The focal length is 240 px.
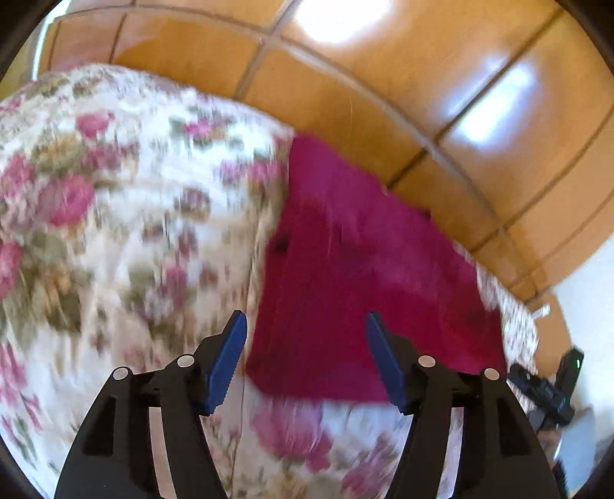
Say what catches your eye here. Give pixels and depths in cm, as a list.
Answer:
- bed cover (114,230): 13.3 cm

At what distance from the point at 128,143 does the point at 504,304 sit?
1.03m

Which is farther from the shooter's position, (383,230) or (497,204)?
(497,204)

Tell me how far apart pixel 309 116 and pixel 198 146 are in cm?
27.5

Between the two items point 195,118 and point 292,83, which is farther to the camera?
point 292,83

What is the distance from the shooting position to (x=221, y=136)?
25.2 cm

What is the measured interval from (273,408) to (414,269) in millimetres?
241

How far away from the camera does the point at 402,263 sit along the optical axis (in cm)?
27.7

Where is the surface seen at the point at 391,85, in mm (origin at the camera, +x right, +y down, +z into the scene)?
(163, -329, 341)

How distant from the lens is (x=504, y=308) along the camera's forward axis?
586 mm

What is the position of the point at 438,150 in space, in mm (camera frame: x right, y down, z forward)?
(295, -239, 429)

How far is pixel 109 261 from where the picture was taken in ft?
0.40

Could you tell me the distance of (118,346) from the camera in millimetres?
99

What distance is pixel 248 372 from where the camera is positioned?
0.14 m

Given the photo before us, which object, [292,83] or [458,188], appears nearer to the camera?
[292,83]

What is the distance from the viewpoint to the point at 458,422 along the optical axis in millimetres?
198

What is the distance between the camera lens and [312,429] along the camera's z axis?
5.42 inches

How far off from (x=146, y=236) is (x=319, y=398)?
177mm
